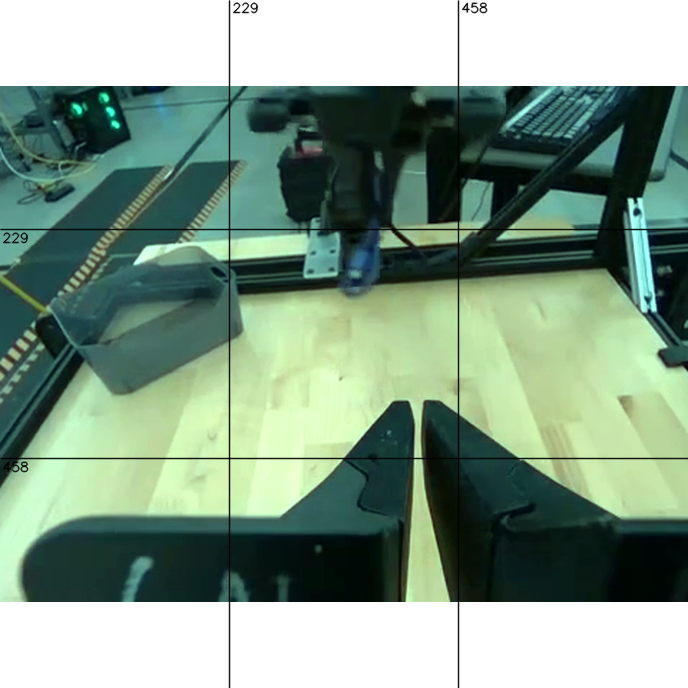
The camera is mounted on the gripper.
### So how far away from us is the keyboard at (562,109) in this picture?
Approximately 93.7cm.

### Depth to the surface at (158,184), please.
Approximately 348.5cm.

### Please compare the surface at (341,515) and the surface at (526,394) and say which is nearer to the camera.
The surface at (341,515).

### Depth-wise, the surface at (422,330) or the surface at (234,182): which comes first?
The surface at (422,330).

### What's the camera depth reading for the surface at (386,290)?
Approximately 67.2cm.

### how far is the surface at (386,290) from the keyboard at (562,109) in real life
Approximately 62.7cm.

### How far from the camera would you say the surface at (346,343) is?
Approximately 58.9cm.

